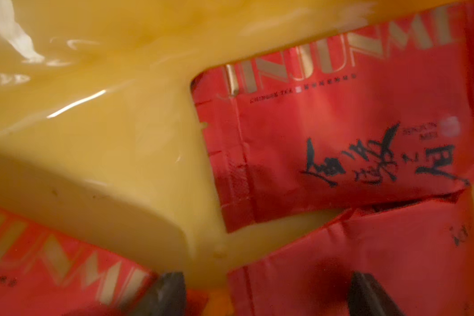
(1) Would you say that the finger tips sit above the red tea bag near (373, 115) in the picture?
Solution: no
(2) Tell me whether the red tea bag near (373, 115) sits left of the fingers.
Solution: no
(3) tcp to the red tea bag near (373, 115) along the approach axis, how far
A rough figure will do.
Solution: approximately 2 centimeters
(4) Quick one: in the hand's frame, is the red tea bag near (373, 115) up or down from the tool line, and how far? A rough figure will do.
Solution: up by 5 centimeters
